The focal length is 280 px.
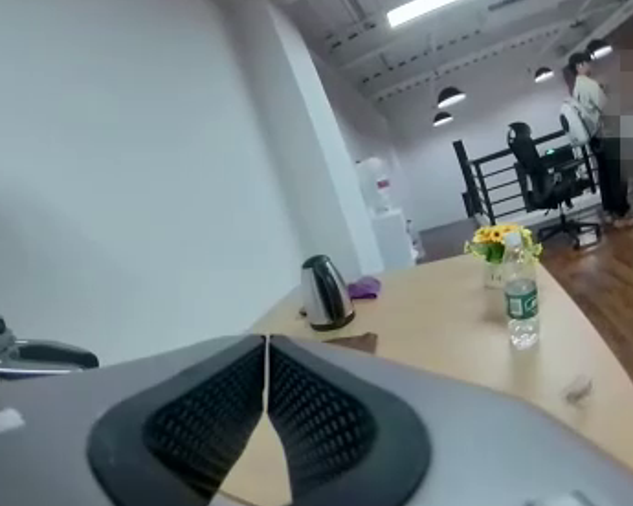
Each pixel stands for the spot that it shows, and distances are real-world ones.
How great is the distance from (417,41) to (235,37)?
3.56 meters

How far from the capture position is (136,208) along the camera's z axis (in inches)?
28.69

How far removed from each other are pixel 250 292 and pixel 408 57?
4.96 m

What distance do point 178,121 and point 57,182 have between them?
1.790ft

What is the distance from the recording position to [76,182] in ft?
1.84

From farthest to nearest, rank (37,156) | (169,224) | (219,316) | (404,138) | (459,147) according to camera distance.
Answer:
(404,138), (459,147), (219,316), (169,224), (37,156)

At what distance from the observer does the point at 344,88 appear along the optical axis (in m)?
3.52

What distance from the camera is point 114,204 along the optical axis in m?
0.66

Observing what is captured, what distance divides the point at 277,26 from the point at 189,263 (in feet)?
5.07

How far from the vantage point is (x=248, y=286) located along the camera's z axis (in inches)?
44.47

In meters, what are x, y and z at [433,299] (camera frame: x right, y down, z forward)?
(0.358, 0.147, 0.844)

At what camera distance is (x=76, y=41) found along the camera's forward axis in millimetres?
524

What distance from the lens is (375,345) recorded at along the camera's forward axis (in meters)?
0.71

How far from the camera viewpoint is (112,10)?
0.63 metres

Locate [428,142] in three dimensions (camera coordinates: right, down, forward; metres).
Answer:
(2.339, -2.173, 5.255)

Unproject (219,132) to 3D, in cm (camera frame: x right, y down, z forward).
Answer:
(-43.3, -53.9, 111.5)

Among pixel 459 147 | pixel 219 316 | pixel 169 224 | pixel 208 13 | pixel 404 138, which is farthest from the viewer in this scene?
pixel 404 138

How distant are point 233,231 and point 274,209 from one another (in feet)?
1.13

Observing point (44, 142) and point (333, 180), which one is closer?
point (44, 142)

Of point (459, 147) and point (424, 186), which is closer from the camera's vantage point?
point (459, 147)

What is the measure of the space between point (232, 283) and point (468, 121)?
5.61 meters

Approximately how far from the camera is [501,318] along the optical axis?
0.62 m

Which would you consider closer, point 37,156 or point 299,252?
point 37,156
